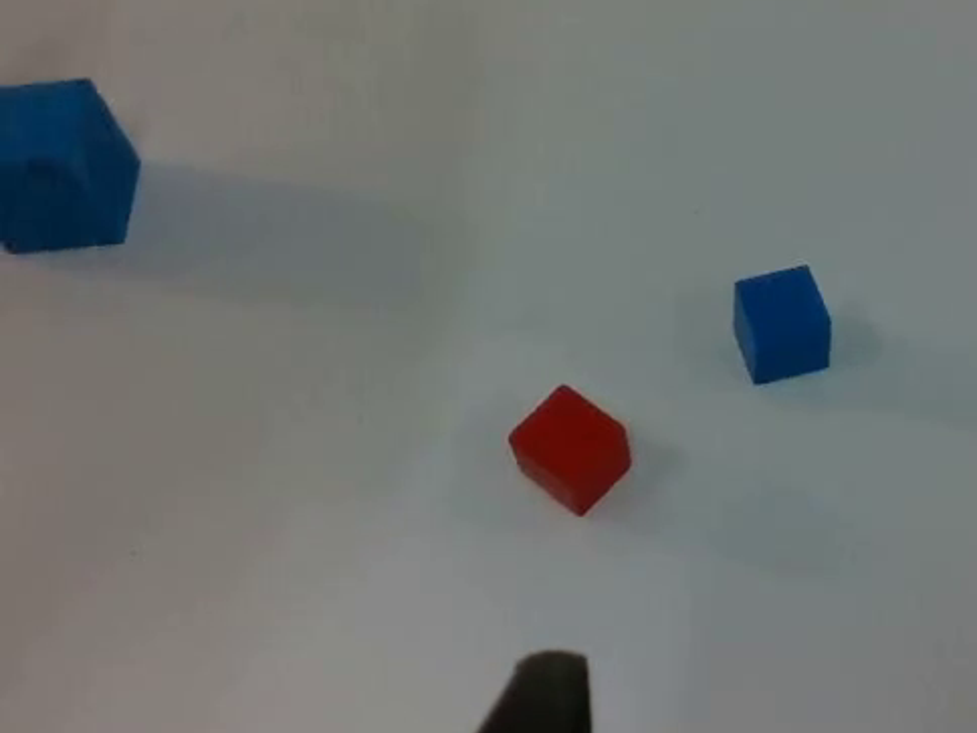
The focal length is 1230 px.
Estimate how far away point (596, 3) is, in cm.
58.5
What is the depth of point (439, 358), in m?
0.48
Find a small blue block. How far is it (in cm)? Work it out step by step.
Location: (69, 164)
Edge pixels: (70, 81), (70, 247)
Size in pixels = 247 − 81 = 166 px
True size ≈ 6.8 cm
Distance from the camera = focal length × true size ÷ size in pixels = 1230 × 6.8 ÷ 166 = 50.4 cm
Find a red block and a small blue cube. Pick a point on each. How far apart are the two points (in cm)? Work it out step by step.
Red block: at (572, 447), depth ≈ 42.1 cm
Small blue cube: at (782, 318), depth ≈ 44.1 cm
Offset in the image plane ≈ 8.7 cm
Depth offset = 44.1 − 42.1 = 2.0 cm
Straight-line distance = √(offset in the image plane² + depth offset²) = √(8.7² + 2.0²) = 8.9 cm
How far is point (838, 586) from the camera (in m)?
0.41
